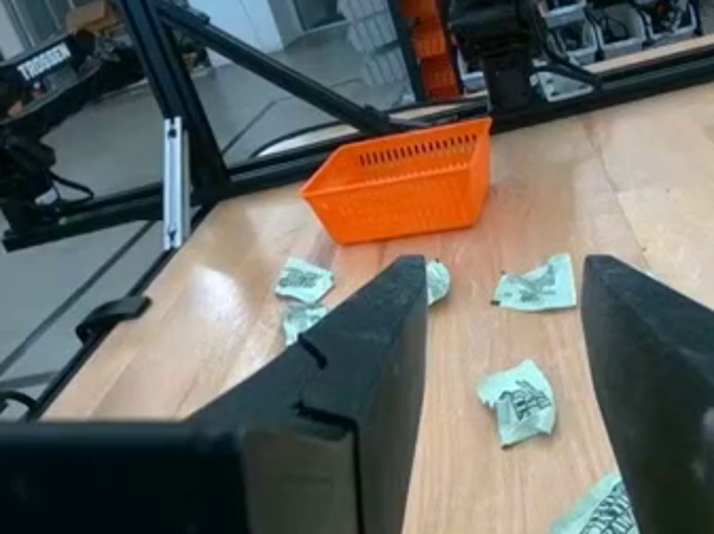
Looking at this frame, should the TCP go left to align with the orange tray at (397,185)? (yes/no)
Yes
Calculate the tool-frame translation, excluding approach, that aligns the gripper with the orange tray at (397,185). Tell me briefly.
It's 1.7 in to the left and 5.7 in down.
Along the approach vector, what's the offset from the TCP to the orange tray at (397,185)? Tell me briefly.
Around 15.9 in to go.
